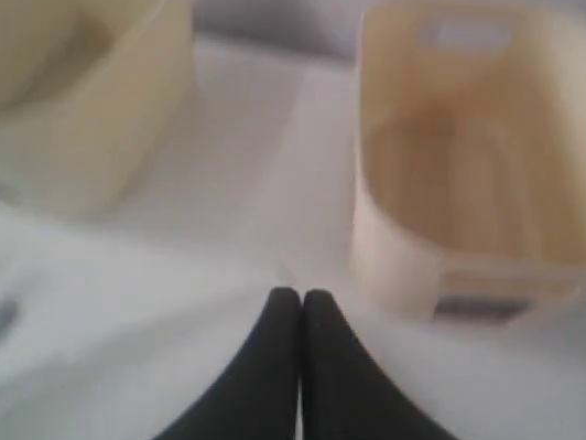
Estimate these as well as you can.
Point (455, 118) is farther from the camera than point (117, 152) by 10 centimeters.
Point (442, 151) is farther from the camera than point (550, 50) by 7 centimeters.
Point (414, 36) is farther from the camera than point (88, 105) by 8 centimeters.
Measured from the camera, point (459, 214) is 46 centimeters away.
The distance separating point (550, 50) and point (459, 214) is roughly 15 centimeters.
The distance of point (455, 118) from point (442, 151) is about 4 centimeters.
